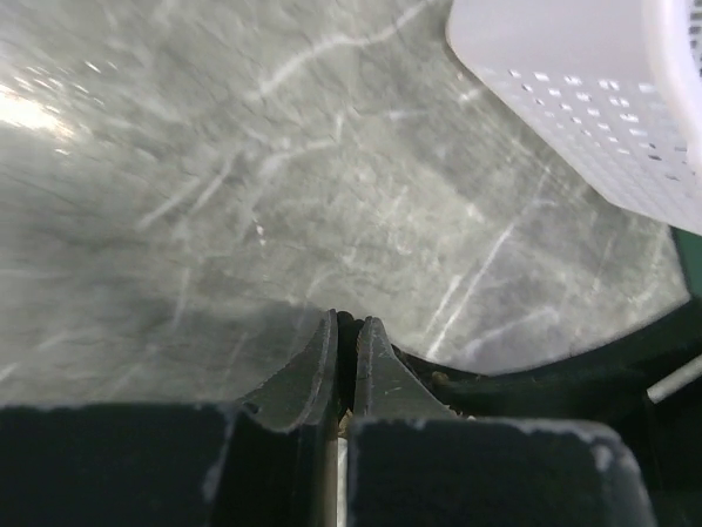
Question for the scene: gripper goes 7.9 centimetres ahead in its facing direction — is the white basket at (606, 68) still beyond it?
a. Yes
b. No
b
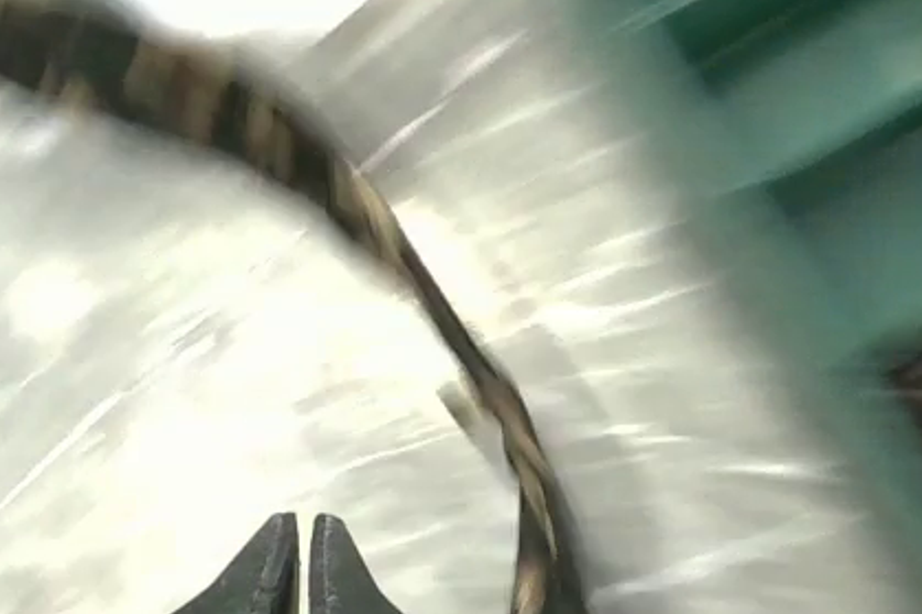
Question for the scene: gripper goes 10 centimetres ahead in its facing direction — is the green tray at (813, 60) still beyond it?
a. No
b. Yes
b
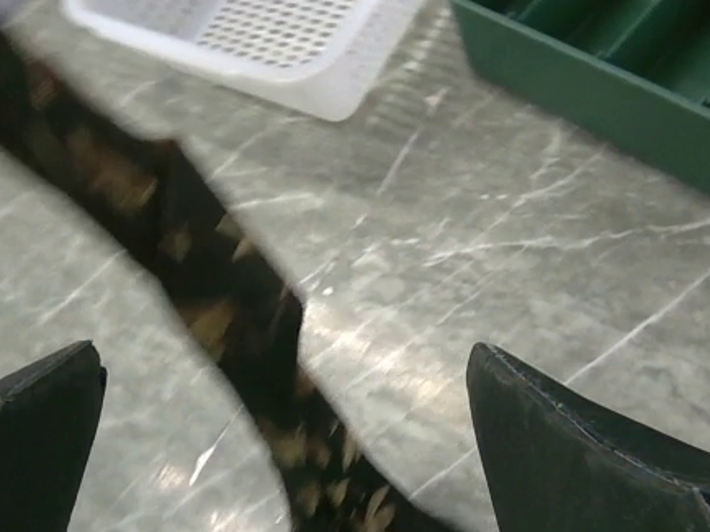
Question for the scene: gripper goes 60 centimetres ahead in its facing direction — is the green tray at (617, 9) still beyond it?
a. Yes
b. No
b
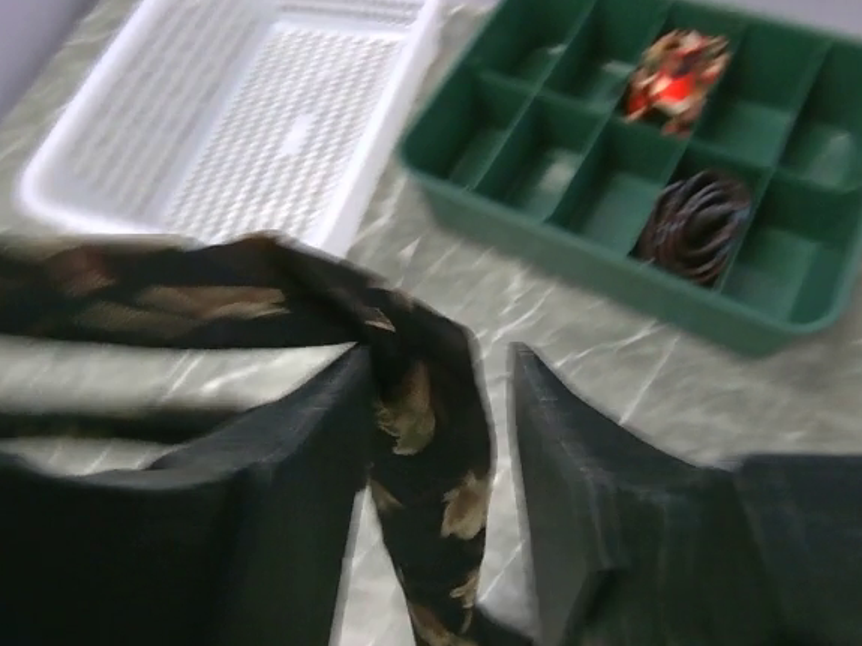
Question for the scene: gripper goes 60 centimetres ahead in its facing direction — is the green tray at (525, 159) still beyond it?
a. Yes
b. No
b
